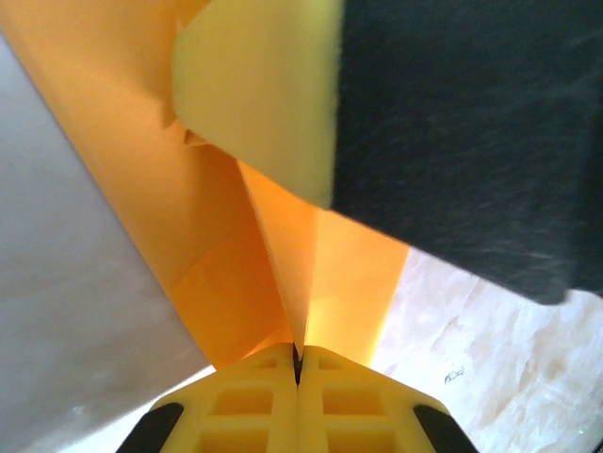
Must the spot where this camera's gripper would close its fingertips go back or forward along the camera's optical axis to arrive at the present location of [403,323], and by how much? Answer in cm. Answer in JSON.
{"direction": "forward", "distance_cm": 4.5}

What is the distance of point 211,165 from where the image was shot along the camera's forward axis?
0.084 m

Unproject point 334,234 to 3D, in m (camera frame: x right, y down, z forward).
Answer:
(0.011, 0.001, 0.102)

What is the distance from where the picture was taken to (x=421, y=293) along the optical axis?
14.0cm

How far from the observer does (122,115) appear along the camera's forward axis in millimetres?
73

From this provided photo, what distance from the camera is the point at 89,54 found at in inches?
2.67

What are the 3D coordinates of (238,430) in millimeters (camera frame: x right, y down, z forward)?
(-9, 32, 59)

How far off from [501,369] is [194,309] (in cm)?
17.5

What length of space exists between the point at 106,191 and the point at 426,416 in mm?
73

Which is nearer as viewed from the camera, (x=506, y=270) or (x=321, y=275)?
(x=506, y=270)

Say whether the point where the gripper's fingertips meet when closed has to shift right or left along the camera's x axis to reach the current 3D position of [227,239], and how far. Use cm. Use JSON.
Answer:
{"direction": "left", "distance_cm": 1.7}

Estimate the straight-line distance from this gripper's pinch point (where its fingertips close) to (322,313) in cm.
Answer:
1.7

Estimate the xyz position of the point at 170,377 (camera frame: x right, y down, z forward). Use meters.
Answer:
(-0.031, 0.037, 0.092)

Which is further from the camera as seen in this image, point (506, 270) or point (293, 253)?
point (293, 253)

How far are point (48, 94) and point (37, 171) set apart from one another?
0.014 meters

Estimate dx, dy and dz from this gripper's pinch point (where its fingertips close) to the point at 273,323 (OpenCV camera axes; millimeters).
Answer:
(-7, -9, 5)

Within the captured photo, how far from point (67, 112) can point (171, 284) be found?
4.2 cm

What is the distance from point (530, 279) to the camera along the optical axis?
45mm

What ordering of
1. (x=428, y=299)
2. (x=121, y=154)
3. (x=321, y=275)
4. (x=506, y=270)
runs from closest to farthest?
(x=506, y=270)
(x=121, y=154)
(x=321, y=275)
(x=428, y=299)

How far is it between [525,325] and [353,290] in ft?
0.451

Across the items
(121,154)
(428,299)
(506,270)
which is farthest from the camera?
(428,299)

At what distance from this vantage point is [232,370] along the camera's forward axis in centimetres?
7.7

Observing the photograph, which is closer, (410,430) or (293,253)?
(410,430)

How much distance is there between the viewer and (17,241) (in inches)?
2.73

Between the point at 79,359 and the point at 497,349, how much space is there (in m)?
0.185

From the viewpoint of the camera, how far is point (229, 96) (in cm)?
5.5

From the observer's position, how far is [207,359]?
9.7 cm
